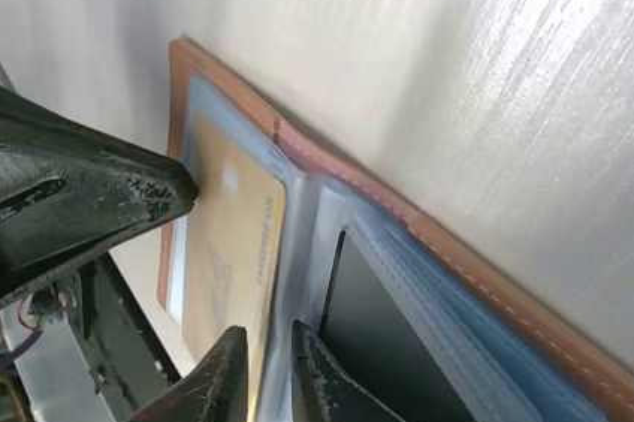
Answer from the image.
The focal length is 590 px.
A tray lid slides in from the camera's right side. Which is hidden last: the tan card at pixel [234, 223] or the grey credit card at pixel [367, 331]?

the tan card

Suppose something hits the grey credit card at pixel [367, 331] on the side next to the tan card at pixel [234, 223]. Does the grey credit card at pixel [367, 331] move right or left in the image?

right

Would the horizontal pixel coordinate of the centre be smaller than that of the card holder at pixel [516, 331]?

yes

